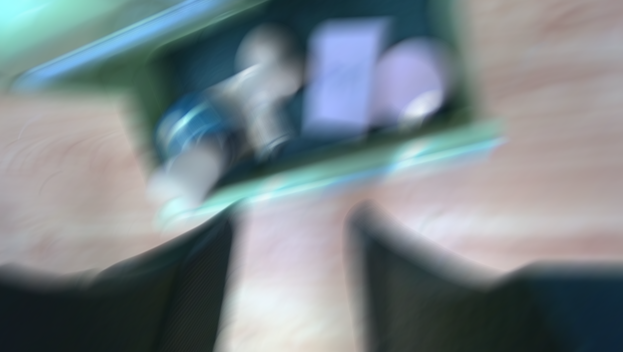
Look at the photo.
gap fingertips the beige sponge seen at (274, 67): 12.2 cm
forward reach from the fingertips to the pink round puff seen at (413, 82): 11.0 cm
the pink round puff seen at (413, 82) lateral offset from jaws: 7.9 cm right
